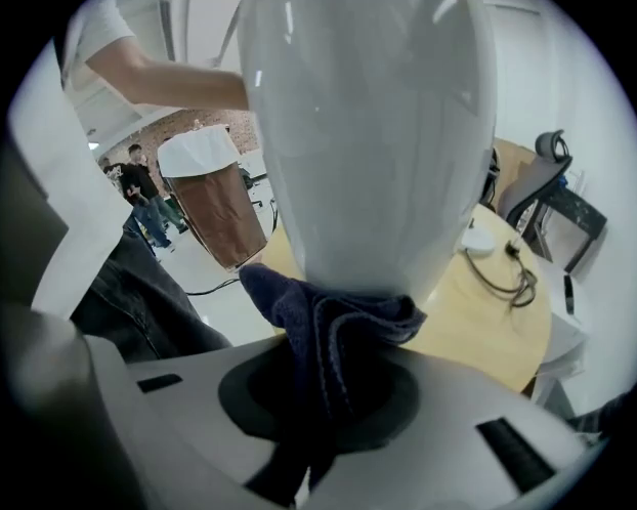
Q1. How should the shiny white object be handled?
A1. Gently, keeping it steady.

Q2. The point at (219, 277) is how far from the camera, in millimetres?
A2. Roughly 1237 mm

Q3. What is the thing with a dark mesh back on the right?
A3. It is an office chair with a headrest.

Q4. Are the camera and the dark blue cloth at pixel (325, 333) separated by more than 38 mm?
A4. Yes

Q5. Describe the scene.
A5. A gripper holds a dark blue cloth against a large, glossy white object near a light wooden table. A person's arm reaches in from the left, and cables lie on the table. Behind are other people, a brown-covered object with a white top, and an office chair.

